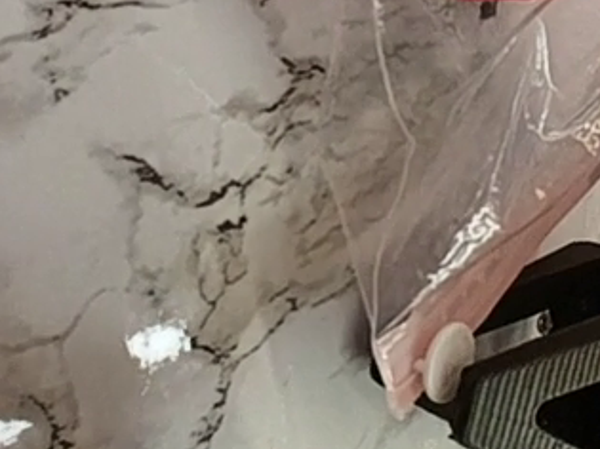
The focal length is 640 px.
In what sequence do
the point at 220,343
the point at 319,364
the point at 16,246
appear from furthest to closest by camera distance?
the point at 319,364, the point at 220,343, the point at 16,246

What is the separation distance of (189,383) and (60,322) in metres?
0.029

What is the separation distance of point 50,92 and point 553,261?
0.134 metres

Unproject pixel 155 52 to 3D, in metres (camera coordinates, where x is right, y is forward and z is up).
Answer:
(-0.024, 0.101, 0.028)

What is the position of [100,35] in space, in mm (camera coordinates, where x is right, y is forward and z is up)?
(-31, 93, 29)

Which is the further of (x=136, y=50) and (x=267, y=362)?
(x=267, y=362)

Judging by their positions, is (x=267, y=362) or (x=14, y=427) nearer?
(x=14, y=427)

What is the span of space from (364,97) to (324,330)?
0.172 ft

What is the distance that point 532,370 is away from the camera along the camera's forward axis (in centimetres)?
11.4

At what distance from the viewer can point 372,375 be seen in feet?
0.501

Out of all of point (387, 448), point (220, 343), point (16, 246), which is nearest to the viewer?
point (16, 246)

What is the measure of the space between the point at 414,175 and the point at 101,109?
0.287ft

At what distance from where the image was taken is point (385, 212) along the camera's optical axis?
151 mm

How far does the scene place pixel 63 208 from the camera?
0.093 metres

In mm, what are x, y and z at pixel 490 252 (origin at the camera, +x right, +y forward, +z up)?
(40, 130, -6)

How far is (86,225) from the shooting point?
96mm

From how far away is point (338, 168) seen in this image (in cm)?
13.7

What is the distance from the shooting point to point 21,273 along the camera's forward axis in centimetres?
8.9

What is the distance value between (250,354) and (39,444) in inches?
1.81

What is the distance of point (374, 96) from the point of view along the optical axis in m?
0.144

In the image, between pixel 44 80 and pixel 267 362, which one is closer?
pixel 44 80

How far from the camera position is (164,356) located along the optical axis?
10.9cm

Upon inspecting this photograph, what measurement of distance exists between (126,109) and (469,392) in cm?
7.9
